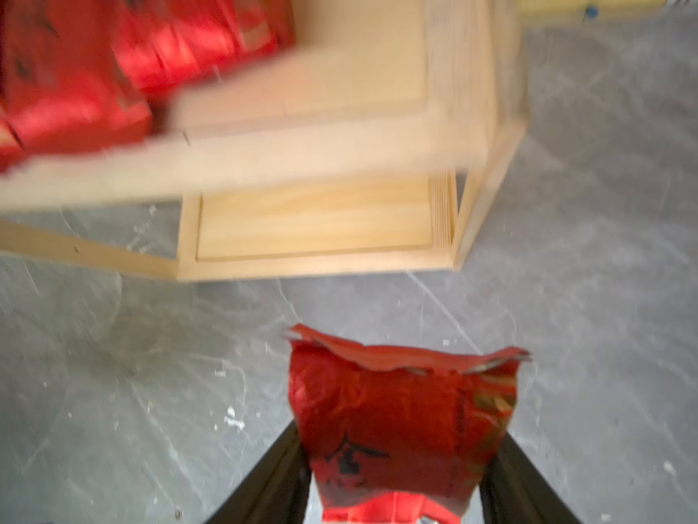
The fingertips would draw even with the red sachet at pixel (76, 108) after a forward move of 63 mm.
To bring the tool in line with the red sachet at pixel (76, 108), nudge it left.
In the gripper's camera frame, the direction toward the red sachet at pixel (76, 108) is up.
